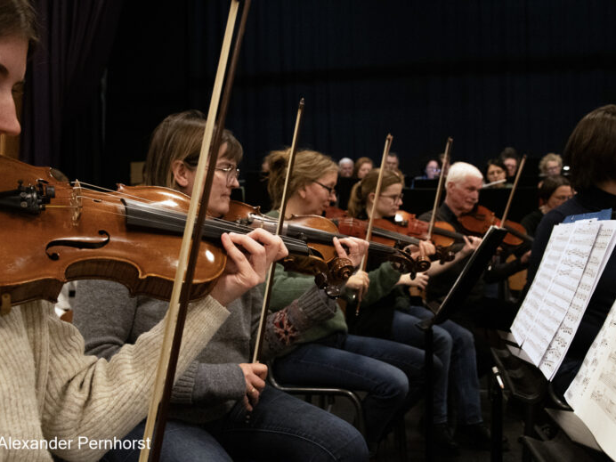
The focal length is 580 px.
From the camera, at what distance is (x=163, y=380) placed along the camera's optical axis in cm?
73

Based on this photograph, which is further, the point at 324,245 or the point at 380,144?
the point at 380,144

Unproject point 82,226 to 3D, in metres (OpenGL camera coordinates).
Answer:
(-0.39, 0.01, -1.01)

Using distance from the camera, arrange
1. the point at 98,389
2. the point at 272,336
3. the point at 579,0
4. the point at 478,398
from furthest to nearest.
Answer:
the point at 579,0
the point at 478,398
the point at 272,336
the point at 98,389

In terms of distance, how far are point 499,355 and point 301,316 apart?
58cm

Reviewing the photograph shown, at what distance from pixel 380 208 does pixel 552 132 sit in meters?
5.73

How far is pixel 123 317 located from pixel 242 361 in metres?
0.38

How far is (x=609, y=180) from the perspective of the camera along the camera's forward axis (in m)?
2.11

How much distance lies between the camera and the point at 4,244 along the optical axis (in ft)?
2.84

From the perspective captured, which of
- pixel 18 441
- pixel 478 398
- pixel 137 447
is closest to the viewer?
pixel 18 441

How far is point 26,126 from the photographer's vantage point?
254 cm

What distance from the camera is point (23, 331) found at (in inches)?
34.1

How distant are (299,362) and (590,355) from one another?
1.19m

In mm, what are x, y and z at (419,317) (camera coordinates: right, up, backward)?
(552, -427, -2867)

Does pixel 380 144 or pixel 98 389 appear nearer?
pixel 98 389

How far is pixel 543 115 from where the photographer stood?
7.97 meters

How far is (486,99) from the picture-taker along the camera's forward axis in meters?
8.13

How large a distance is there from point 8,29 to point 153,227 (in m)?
0.42

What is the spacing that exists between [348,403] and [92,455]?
2.39 metres

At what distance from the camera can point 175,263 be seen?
1.06m

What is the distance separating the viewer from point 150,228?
1097 mm

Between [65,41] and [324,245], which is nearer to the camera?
[324,245]

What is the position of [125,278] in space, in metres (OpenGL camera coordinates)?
(-0.32, -0.08, -1.02)
